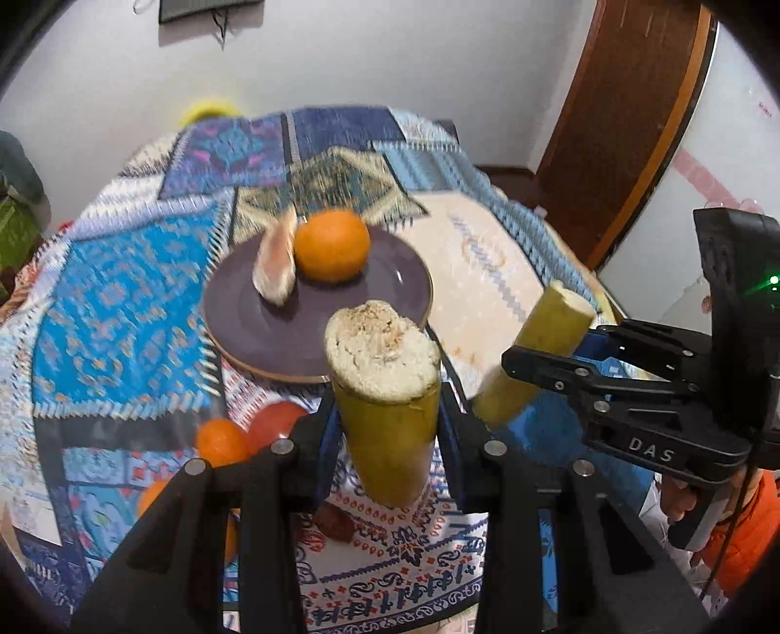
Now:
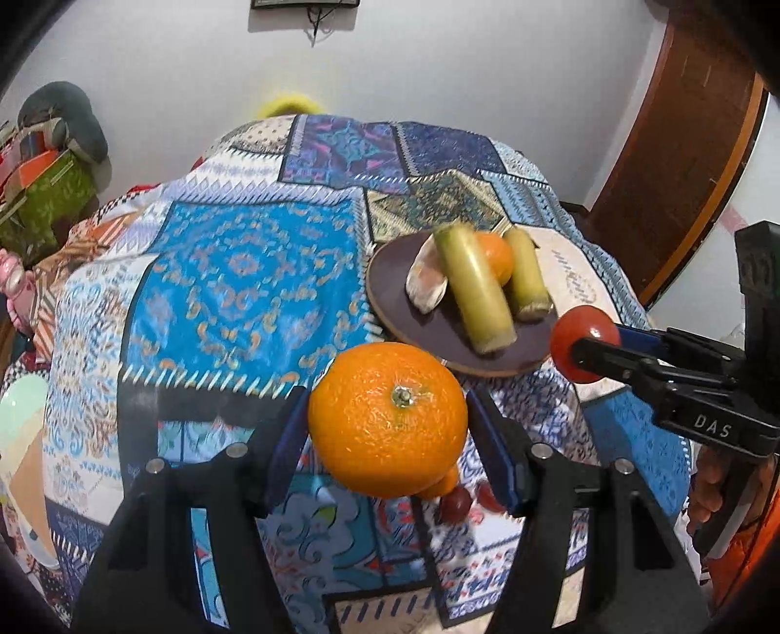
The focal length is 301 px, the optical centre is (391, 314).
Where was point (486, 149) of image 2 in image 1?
[382, 120]
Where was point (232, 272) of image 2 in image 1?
[100, 304]
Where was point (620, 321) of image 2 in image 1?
[542, 285]
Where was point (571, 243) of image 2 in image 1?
[479, 203]
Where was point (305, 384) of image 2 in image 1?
[156, 403]
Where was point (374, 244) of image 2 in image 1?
[231, 247]
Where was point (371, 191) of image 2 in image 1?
[244, 189]
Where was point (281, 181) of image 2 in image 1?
[160, 199]
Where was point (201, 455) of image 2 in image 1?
[87, 477]
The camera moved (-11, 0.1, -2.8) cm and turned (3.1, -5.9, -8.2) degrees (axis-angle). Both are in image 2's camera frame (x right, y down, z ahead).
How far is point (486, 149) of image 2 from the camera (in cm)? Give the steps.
Match in image 1: (382, 120)
Lens distortion: too large to triangulate
Depth by eye ≈ 53.0 cm
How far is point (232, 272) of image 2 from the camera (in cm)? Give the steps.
Match in image 1: (100, 304)
Lens distortion: too large to triangulate
Depth by eye ≈ 24.4 cm
